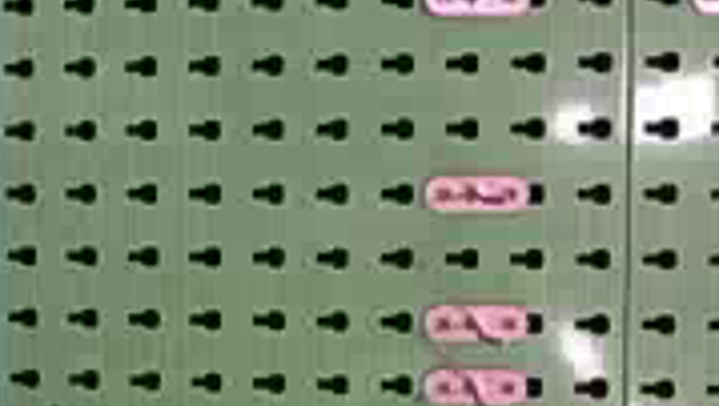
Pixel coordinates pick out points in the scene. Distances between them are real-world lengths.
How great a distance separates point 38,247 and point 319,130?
0.812ft

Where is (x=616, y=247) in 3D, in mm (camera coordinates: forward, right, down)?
(684, 196, 34)

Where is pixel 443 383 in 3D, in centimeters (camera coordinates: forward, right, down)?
(69.2, 6.5, 14.2)

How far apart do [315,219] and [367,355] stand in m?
0.116

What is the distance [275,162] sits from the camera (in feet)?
2.235

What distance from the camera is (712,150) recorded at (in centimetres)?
67.8

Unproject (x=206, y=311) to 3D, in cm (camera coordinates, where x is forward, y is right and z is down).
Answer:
(68.8, -12.3, 8.6)

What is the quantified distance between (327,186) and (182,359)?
0.182 m

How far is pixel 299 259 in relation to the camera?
0.686 metres

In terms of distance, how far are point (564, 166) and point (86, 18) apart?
0.393 metres

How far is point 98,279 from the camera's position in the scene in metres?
0.688

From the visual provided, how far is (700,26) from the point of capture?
2.207 feet

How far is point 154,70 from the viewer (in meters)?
0.710

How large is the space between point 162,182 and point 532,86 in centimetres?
29.8

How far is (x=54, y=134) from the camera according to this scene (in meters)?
0.681

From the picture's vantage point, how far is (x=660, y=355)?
2.262 feet

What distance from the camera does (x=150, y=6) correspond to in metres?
0.705

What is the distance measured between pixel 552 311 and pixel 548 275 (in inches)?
1.12
